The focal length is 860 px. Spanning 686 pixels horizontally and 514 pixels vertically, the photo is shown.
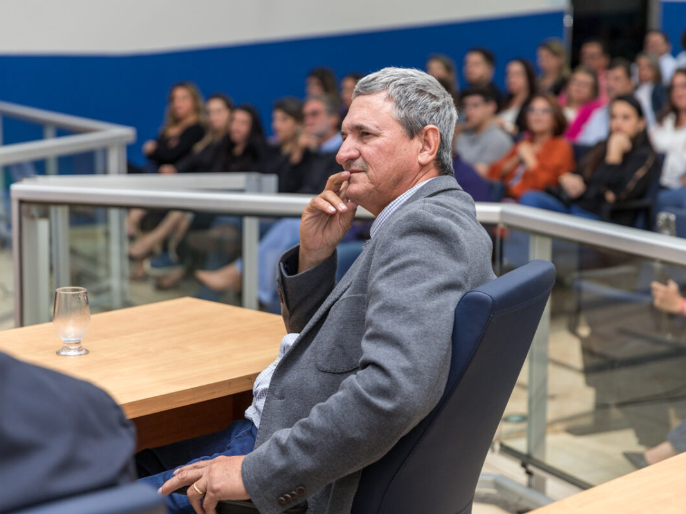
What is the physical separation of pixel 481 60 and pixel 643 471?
6.01 m

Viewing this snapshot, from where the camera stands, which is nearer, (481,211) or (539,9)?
(481,211)

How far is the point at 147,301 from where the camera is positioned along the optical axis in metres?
3.25

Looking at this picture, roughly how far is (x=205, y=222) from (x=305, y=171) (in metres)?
2.11

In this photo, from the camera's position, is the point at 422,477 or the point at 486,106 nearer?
the point at 422,477

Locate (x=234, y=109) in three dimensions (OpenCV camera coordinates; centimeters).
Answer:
(-75, -102, 593)

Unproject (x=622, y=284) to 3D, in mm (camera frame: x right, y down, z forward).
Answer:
(785, 77, 2404)

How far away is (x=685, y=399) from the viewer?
2342mm

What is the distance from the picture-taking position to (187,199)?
9.43 feet

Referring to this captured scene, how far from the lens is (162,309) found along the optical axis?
2.12 meters

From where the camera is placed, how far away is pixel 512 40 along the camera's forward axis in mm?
8733

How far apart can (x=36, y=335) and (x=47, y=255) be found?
1347 mm

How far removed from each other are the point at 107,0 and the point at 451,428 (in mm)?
7651

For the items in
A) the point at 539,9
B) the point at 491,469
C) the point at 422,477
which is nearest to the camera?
the point at 422,477

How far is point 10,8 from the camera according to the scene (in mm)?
7761

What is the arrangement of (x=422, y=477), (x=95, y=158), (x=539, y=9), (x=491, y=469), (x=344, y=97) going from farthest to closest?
1. (x=539, y=9)
2. (x=344, y=97)
3. (x=95, y=158)
4. (x=491, y=469)
5. (x=422, y=477)

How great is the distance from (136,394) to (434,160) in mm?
690

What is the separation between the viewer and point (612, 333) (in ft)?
8.28

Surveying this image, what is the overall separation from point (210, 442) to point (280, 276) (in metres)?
0.37

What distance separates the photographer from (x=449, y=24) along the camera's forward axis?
898 cm

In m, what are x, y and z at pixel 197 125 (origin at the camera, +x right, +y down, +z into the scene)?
(-1.05, -0.95, 6.20)

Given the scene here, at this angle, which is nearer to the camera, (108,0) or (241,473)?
(241,473)

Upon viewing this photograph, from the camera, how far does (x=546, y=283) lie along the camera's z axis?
1420mm
